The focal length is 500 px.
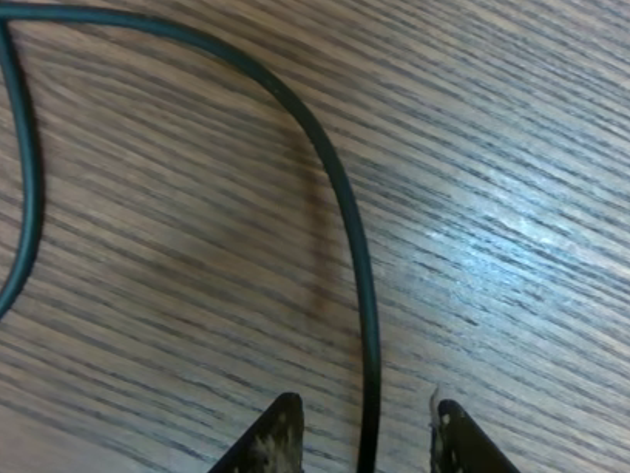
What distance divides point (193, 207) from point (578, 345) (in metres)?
0.10

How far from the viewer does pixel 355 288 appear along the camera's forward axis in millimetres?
119

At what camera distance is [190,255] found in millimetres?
124

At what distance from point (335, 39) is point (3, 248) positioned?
92 mm

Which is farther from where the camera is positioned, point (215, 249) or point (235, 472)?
point (215, 249)

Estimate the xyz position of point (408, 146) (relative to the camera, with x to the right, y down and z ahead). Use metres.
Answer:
(0.022, -0.021, 0.117)

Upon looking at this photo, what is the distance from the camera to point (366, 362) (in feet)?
0.40

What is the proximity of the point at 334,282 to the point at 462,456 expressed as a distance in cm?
5.9

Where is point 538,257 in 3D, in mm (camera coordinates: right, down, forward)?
(54, 5, 116)

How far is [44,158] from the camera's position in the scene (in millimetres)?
125

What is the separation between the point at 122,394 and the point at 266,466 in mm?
72

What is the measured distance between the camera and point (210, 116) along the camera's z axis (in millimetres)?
121

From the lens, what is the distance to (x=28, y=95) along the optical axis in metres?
0.12

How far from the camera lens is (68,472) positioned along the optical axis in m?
0.13

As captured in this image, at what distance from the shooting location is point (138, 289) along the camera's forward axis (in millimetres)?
125

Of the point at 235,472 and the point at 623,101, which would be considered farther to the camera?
the point at 623,101

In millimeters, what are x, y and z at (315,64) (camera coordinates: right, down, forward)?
(0, -40, 118)

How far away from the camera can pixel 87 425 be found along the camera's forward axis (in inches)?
5.08

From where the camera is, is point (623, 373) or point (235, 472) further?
point (623, 373)
